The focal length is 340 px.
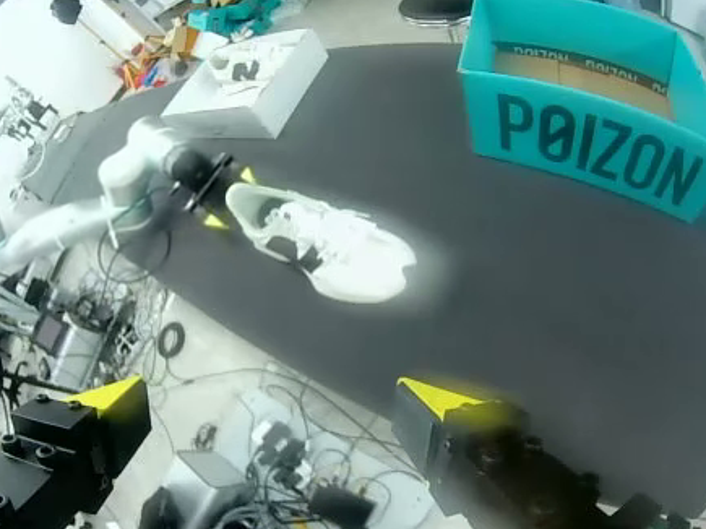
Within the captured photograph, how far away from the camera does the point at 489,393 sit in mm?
366

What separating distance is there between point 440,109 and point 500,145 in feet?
0.519

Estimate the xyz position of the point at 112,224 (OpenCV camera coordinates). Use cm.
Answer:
(-52.3, -8.9, 61.8)

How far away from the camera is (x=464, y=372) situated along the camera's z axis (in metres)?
0.387

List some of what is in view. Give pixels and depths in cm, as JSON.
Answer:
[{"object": "sneaker", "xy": [328, 244], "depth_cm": 41.5}]

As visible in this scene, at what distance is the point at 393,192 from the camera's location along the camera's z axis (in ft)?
1.717

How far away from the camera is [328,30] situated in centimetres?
232.8

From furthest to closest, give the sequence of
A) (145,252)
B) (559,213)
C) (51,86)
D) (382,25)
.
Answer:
1. (51,86)
2. (382,25)
3. (145,252)
4. (559,213)

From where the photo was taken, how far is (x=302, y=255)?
427 millimetres

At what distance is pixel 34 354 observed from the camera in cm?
211.3

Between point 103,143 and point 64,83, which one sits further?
point 64,83

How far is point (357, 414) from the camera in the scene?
3.419ft

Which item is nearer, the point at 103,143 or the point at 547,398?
the point at 547,398

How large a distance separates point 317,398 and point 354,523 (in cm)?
46.0

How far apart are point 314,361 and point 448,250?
236mm

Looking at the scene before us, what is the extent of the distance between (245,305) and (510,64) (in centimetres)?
66.5

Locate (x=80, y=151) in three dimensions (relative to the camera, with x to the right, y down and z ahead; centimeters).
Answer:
(-140.0, -61.4, 131.2)

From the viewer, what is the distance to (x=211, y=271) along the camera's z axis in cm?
58.9
